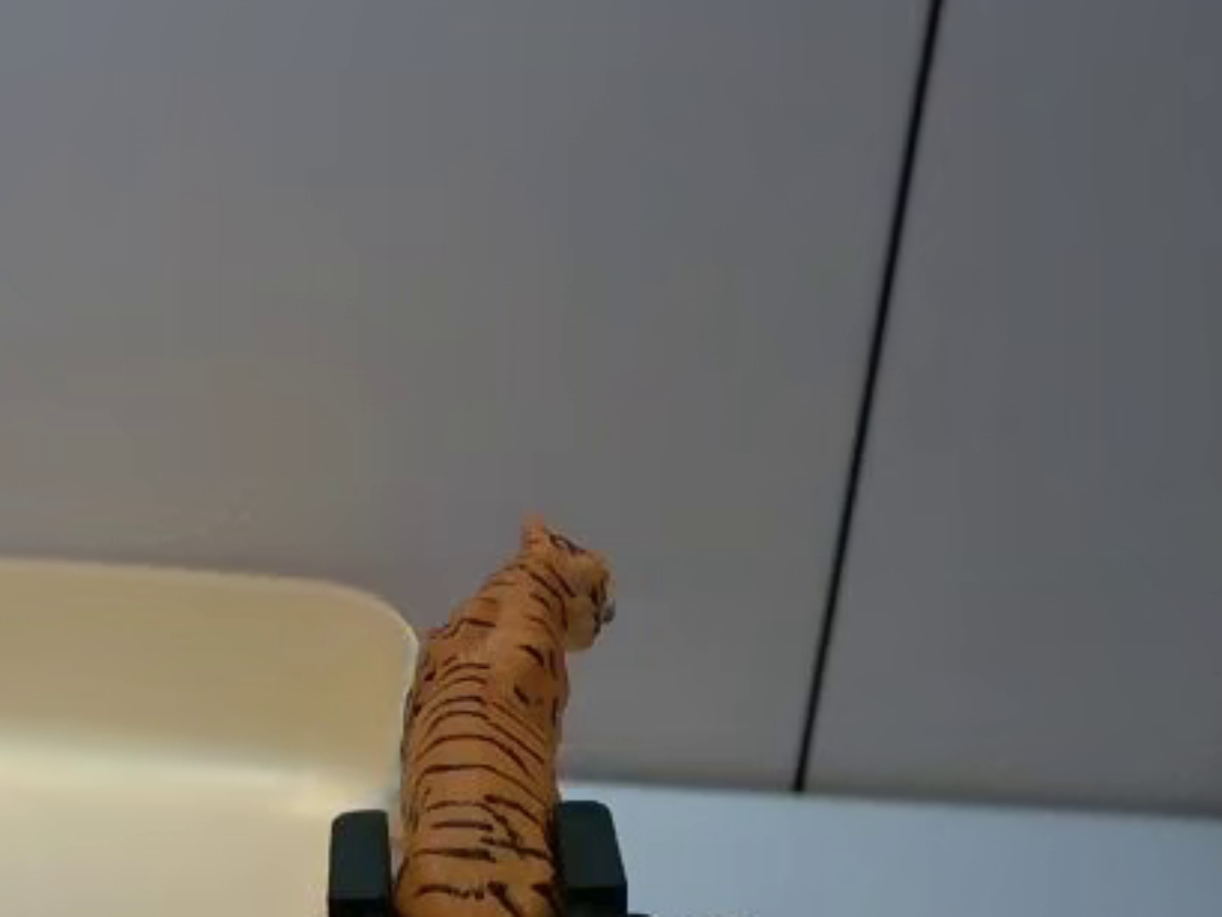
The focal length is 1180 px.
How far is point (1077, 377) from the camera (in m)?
0.368
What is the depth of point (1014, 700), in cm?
42.8
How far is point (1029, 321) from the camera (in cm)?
36.1
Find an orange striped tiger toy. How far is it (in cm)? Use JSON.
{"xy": [494, 748], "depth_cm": 16.8}
